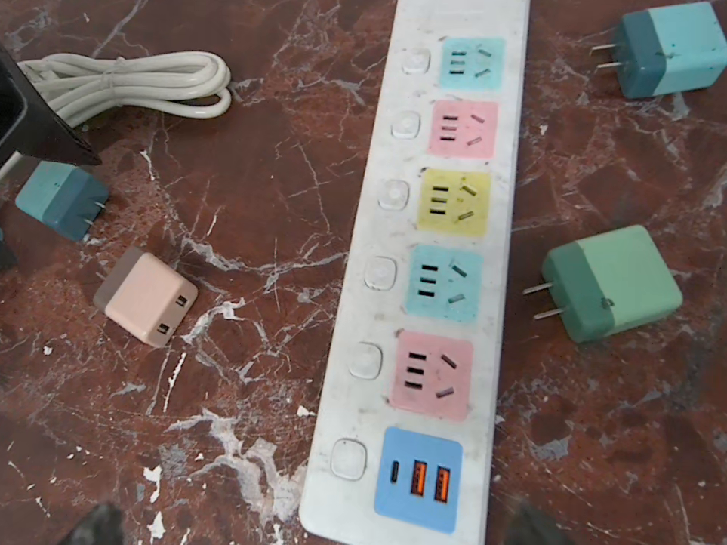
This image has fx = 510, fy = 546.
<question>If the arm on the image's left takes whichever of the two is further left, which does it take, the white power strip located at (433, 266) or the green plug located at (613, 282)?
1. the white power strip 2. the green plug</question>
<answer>1.</answer>
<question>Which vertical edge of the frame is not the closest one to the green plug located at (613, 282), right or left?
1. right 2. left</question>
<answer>2.</answer>
